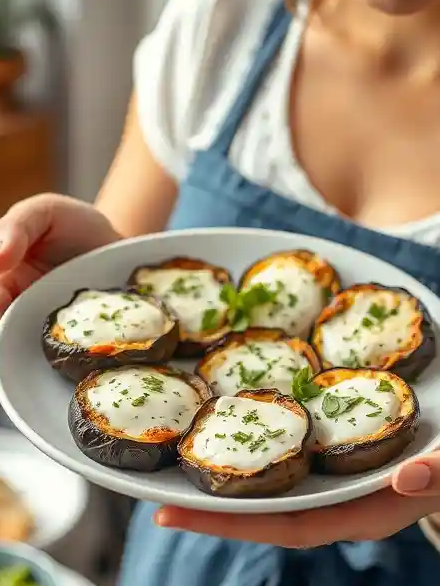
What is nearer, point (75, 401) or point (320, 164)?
point (75, 401)

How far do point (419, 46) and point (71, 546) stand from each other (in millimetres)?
971

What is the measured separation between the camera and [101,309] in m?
0.81

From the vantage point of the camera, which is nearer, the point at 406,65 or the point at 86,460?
the point at 86,460

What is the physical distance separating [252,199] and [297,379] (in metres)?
0.26

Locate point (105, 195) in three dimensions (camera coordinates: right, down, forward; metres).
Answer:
(-0.13, -0.11, 1.11)

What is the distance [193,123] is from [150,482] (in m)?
0.51

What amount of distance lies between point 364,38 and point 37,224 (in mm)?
448

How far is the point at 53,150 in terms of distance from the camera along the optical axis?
1.83m

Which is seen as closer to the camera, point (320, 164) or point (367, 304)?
point (367, 304)

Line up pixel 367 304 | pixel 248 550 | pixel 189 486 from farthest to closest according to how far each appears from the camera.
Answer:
pixel 248 550
pixel 367 304
pixel 189 486

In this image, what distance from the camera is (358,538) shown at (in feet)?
2.23

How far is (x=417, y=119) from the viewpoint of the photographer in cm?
100

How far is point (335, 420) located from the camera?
0.73 meters

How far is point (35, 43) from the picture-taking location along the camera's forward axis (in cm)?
177

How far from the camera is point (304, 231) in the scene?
95 cm

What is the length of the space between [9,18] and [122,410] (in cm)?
111

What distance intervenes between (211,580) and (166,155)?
0.47 m

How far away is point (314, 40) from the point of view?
3.48ft

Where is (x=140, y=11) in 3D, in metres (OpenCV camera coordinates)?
(-0.15, -0.53, 1.82)

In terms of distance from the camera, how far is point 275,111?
3.30 feet

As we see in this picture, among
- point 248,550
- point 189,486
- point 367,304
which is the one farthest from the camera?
point 248,550

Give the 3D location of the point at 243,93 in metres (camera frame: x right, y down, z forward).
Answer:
(0.03, -0.21, 1.02)
